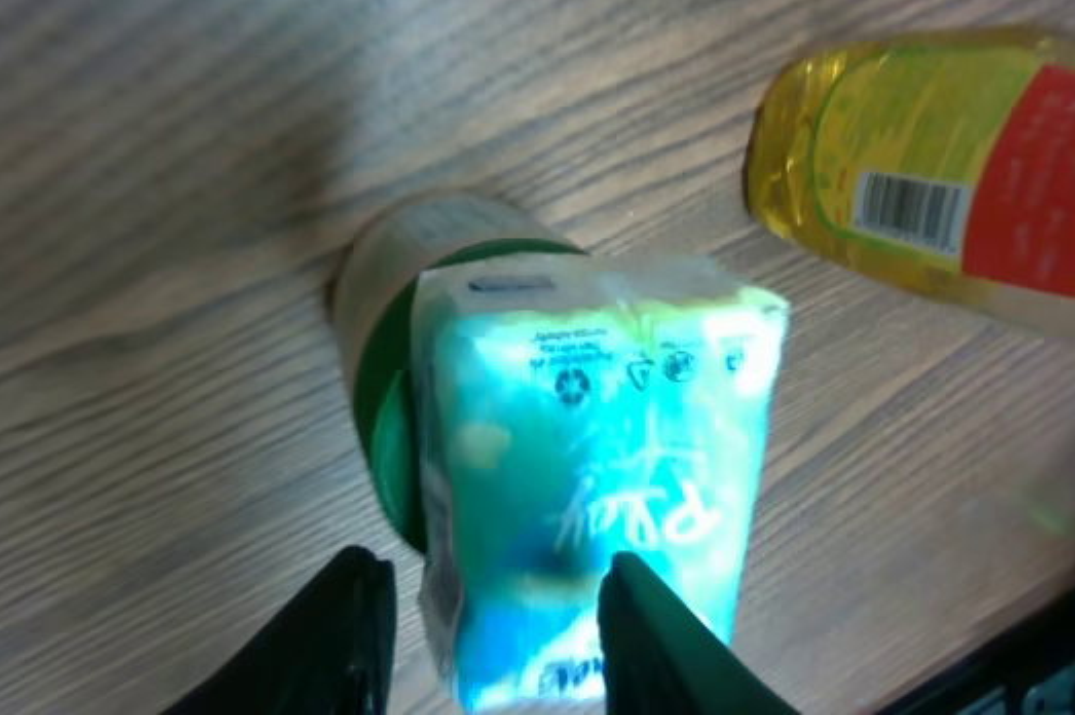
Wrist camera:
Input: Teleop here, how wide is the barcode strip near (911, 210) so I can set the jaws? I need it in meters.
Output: approx. 0.014 m
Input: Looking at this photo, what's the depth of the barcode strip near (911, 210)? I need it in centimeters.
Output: approx. 15.5 cm
